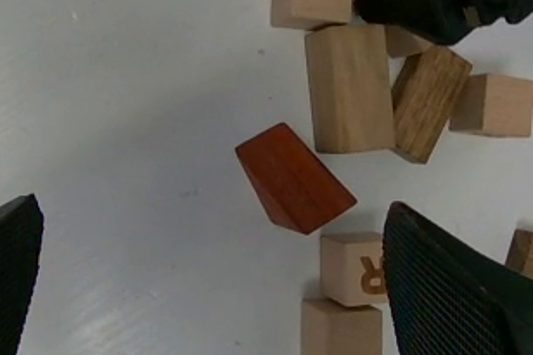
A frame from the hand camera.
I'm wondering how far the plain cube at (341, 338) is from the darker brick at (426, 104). 12.3 cm
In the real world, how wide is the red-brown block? 3.4 cm
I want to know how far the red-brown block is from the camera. 31.4 cm
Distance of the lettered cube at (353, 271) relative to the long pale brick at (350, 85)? 8.6 cm
